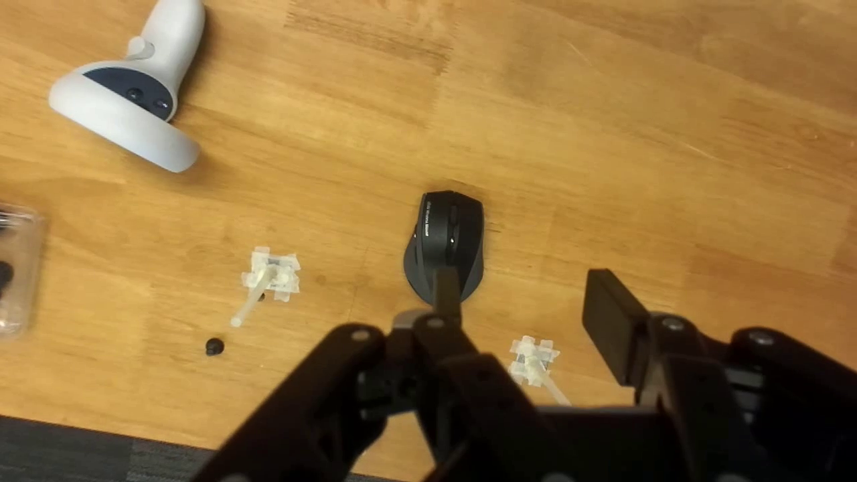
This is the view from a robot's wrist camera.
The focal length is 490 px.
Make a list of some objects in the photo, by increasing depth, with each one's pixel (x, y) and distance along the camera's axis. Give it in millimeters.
1. white VR controller: [130, 102]; 312 mm
2. black computer mouse: [449, 229]; 413 mm
3. small black ball: [215, 346]; 426 mm
4. white zip tie: [270, 272]; 429 mm
5. white zip tie: [535, 369]; 468 mm

